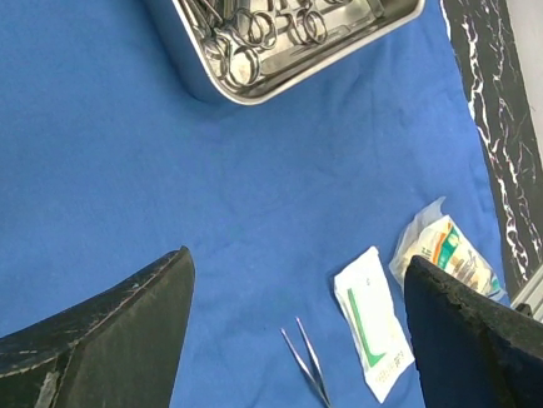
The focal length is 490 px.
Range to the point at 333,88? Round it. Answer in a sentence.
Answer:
Measured from the camera, the point at 333,88 is 40 centimetres away.
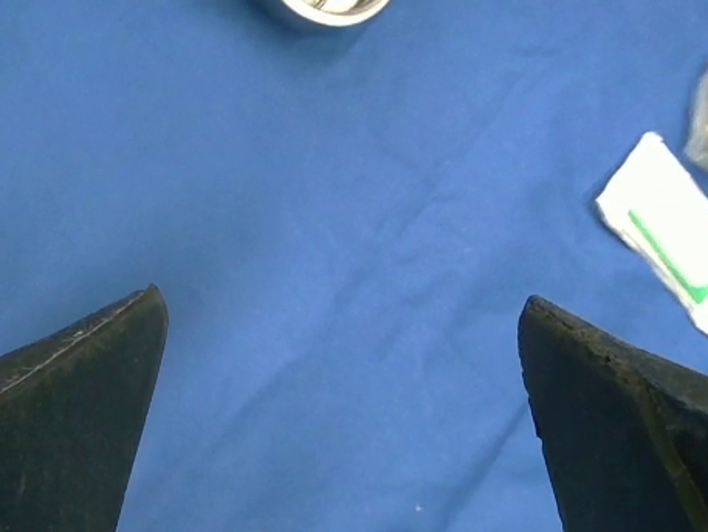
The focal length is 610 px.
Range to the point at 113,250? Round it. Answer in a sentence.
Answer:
Measured from the camera, the point at 113,250 is 26 centimetres away.
